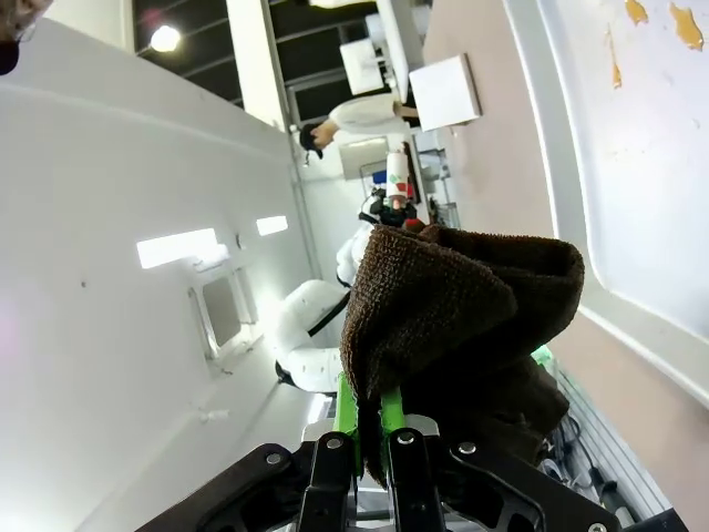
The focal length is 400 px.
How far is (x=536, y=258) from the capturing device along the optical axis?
4.90 inches

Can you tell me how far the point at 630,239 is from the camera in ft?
0.763

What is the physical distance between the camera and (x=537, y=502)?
0.233 ft

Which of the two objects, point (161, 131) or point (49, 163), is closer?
point (49, 163)

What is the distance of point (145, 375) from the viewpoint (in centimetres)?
220.9

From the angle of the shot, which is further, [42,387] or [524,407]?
[42,387]

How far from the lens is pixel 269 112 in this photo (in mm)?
5717

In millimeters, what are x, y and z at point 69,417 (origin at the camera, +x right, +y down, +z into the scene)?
(-1408, 709, 1558)

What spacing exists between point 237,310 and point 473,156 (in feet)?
10.438

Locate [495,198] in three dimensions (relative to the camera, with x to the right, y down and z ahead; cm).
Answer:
(23.5, -12.4, 63.5)

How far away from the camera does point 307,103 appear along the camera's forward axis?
6076mm

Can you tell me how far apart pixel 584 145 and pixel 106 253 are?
8.138 ft

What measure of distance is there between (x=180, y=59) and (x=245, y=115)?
6.601 ft

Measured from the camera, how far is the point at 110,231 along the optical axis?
2167mm

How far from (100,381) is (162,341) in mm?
640

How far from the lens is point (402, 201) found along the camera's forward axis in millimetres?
902

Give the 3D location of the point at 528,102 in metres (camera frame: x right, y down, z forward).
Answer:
(0.185, -0.181, 0.373)

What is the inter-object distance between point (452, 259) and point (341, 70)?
21.690 ft

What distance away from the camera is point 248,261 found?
4.035 m

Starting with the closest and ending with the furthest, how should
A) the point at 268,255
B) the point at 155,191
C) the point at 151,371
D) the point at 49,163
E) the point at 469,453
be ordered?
the point at 469,453 → the point at 49,163 → the point at 151,371 → the point at 155,191 → the point at 268,255

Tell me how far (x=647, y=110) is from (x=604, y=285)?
15.1 centimetres

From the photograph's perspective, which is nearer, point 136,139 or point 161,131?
point 136,139

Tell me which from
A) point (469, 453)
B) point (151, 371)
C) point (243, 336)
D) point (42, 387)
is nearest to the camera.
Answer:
point (469, 453)
